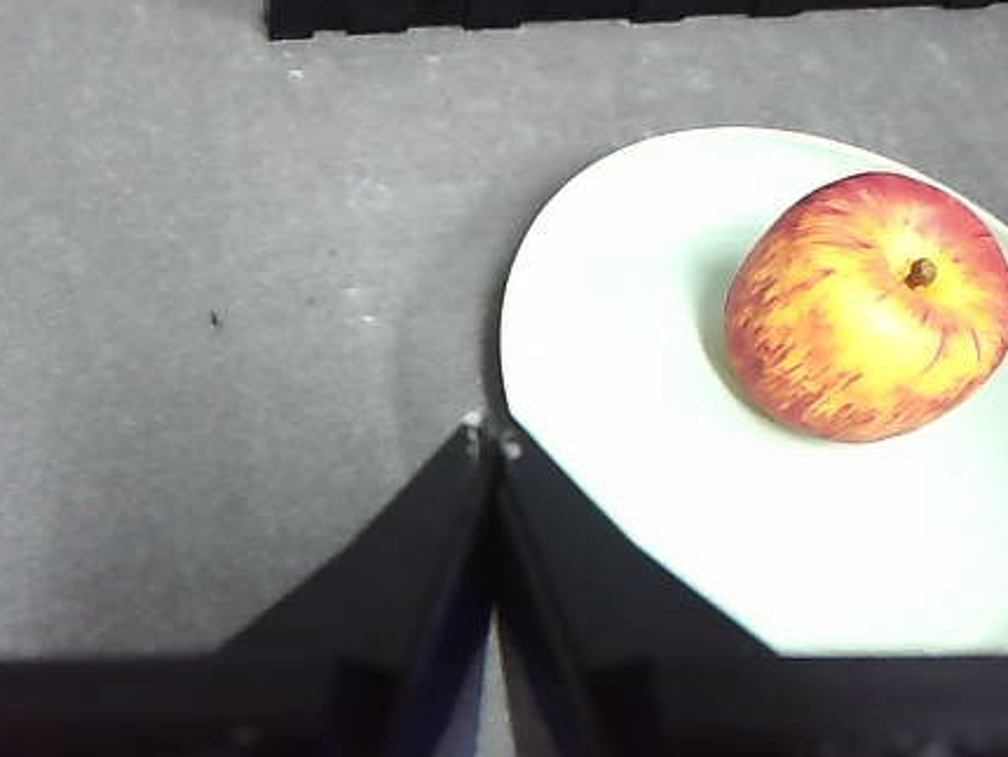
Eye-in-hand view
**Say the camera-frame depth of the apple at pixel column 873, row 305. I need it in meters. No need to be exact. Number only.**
0.28

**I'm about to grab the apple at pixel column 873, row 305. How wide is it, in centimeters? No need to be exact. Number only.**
8

